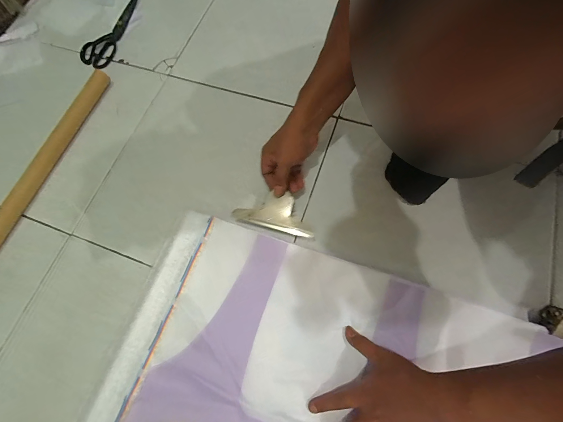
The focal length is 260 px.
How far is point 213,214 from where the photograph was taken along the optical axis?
470 millimetres

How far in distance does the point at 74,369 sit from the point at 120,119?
1.525ft

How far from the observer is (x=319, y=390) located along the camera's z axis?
371 mm

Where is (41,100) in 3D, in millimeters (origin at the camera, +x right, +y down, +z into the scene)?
(-526, -242, 557)

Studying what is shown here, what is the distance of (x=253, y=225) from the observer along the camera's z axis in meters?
0.439

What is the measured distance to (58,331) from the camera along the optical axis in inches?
15.98

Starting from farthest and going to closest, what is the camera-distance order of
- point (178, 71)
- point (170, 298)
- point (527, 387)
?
point (178, 71) > point (170, 298) > point (527, 387)

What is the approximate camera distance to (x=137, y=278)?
1.447 ft

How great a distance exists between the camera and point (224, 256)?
0.434 m

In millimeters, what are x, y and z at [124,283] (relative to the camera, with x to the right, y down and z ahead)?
(-271, 125, 438)

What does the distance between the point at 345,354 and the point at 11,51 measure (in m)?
0.979

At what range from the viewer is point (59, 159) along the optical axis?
50.3 centimetres

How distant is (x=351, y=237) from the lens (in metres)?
0.454

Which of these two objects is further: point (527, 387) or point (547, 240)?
point (547, 240)

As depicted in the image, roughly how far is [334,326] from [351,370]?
0.062m

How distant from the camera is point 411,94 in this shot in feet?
1.303

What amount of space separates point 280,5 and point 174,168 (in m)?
0.501

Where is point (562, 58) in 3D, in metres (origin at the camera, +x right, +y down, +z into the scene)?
(0.351, -0.191, 0.341)

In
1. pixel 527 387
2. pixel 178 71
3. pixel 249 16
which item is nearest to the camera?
pixel 527 387

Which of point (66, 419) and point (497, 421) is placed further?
point (66, 419)

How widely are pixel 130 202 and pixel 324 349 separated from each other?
0.435 m

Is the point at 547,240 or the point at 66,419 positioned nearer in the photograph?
the point at 66,419

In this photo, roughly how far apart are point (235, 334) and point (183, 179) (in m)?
0.302
